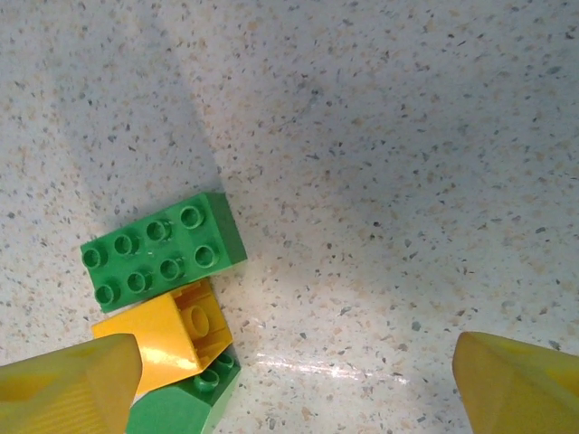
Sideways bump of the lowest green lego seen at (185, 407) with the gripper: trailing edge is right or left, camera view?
right
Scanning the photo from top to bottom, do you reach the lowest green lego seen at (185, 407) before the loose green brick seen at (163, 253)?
no
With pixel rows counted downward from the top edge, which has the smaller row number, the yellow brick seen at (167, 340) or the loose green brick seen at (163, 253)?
the loose green brick
